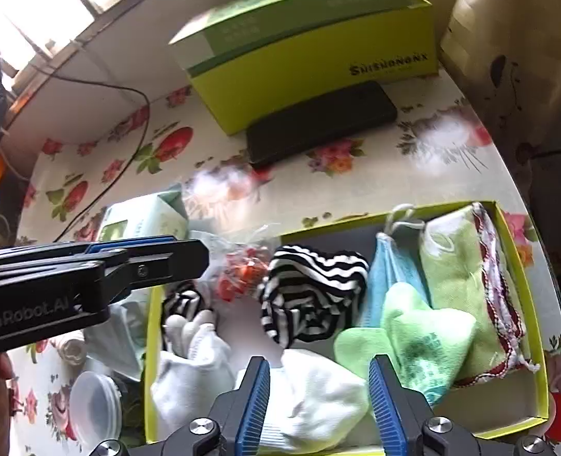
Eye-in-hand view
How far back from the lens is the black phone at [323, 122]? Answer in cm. 32.5 centimetres
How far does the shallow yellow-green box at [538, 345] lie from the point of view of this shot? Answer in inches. 5.1 inches
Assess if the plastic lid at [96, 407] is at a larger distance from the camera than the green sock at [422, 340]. yes
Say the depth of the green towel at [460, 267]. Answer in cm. 17.6 centimetres
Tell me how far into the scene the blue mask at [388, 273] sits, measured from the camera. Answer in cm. 19.4 centimetres
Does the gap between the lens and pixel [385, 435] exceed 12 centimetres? no
